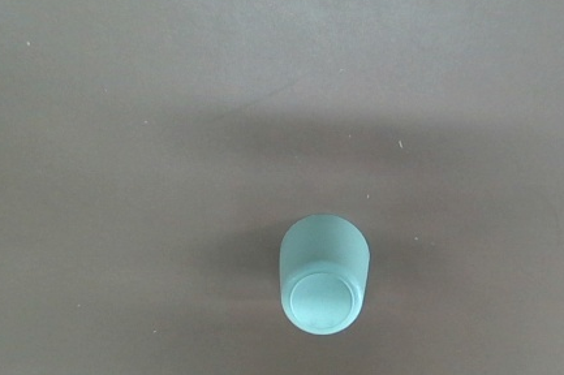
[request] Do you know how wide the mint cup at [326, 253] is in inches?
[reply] 2.5 in
